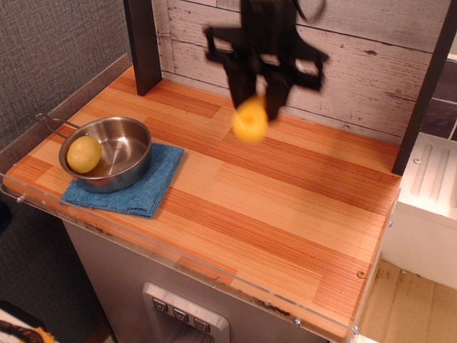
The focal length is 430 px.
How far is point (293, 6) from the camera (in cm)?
32.3
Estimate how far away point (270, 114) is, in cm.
36.3
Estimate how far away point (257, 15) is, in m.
0.30
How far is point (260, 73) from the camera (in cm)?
34.9
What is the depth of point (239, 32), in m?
0.34
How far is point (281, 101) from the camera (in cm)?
34.7
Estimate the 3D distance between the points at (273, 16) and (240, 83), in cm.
6.8
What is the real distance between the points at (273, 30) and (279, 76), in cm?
3.6
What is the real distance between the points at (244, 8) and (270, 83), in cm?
6.0
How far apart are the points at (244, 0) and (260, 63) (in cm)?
6.3
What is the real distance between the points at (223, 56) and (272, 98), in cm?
5.4
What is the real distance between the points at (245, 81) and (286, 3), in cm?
7.2
